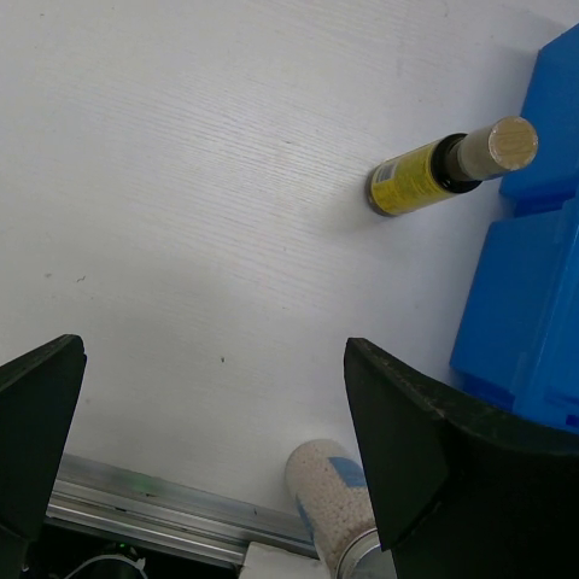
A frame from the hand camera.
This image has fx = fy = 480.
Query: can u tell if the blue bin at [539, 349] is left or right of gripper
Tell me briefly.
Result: Looks like right.
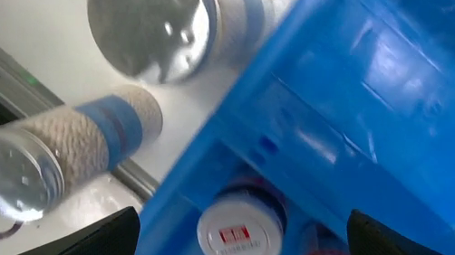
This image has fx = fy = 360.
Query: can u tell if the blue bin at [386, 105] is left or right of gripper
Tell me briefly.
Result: Looks like right.
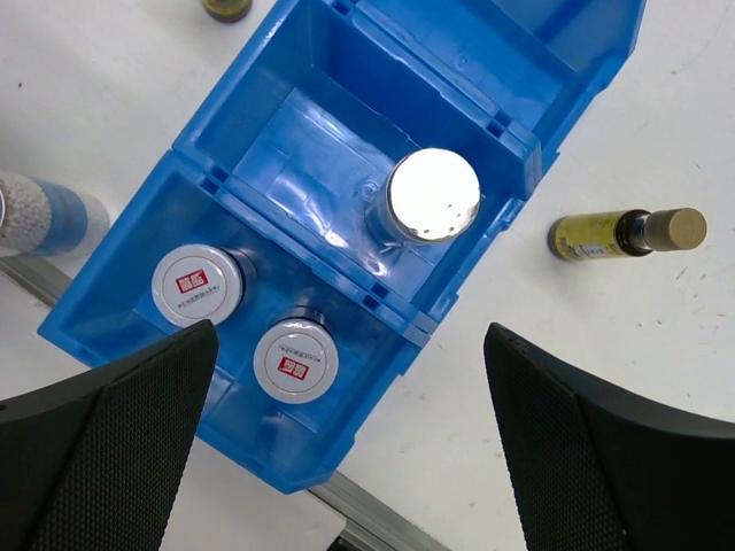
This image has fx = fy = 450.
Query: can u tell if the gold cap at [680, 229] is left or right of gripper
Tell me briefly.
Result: Looks like right.
